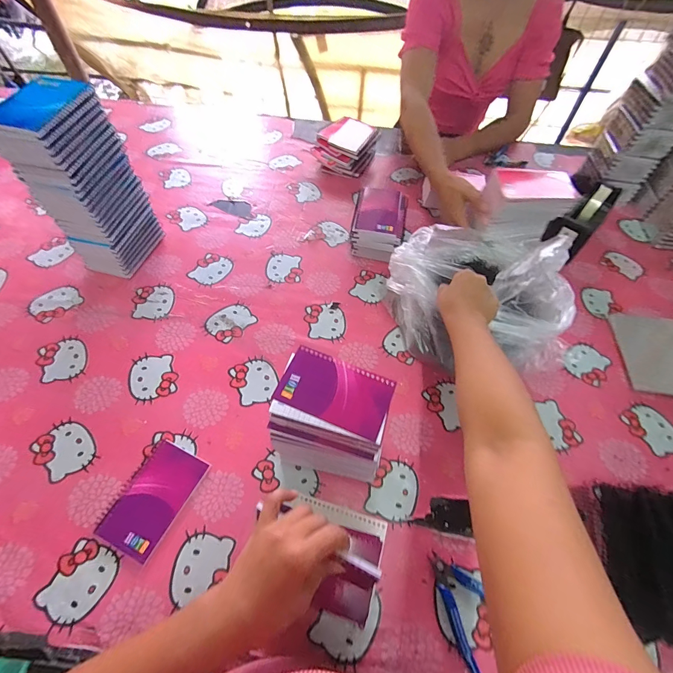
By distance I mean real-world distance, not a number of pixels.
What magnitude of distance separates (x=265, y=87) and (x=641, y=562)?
234.6 centimetres

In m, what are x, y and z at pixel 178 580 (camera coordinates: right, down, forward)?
(-0.190, 0.293, 0.418)

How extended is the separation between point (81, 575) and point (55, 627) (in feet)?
0.160

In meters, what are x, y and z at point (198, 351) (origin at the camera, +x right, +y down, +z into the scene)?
(-0.235, 0.025, 0.593)

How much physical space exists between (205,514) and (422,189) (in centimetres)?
81.8

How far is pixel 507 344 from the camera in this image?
533mm

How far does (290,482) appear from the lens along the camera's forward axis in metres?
0.485

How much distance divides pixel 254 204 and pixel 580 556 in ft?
2.690

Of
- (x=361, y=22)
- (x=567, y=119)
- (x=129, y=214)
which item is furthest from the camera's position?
(x=567, y=119)

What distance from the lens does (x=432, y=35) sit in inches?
31.39

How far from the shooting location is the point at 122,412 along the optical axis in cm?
53.2

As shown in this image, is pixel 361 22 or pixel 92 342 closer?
pixel 92 342

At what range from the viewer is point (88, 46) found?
150.3 cm

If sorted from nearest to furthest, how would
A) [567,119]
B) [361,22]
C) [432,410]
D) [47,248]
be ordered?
[432,410] → [47,248] → [361,22] → [567,119]

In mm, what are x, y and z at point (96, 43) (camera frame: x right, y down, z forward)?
(-1052, -1288, 1527)

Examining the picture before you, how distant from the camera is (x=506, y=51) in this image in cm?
88.4

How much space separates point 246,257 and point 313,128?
21.31 inches

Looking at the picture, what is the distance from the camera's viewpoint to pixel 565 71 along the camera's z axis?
1336mm

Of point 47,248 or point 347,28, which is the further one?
point 347,28

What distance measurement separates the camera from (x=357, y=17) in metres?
1.308

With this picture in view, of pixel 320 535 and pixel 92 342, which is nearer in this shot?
pixel 320 535

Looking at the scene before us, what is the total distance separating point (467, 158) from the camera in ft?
3.175

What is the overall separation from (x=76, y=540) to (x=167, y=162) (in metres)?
0.838
